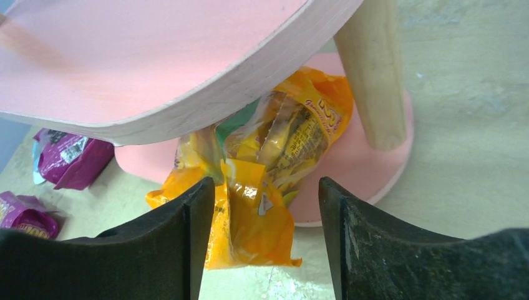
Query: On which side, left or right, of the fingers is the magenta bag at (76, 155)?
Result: I'd say left.
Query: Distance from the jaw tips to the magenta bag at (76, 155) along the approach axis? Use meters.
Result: Still 0.151 meters.
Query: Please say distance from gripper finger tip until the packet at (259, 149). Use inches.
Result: The gap is 0.8 inches.
